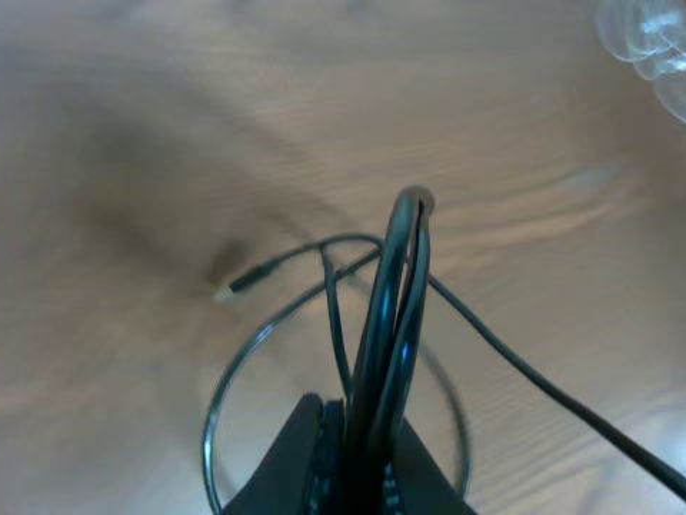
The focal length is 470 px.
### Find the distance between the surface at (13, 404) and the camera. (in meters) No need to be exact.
0.24

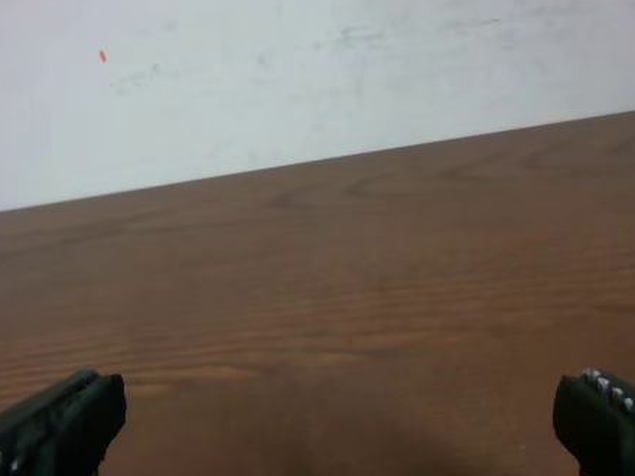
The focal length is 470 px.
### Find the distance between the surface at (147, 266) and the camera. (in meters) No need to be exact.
0.46

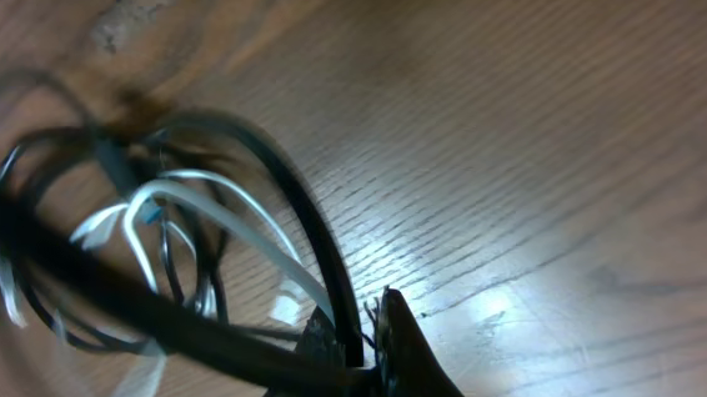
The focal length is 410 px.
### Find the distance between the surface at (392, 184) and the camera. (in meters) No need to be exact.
0.20

